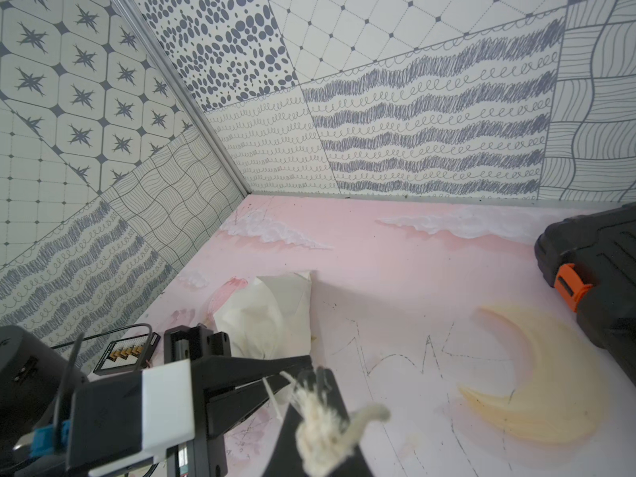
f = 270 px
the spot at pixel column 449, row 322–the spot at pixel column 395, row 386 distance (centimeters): 11
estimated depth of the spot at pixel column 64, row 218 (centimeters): 59
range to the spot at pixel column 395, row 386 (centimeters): 36
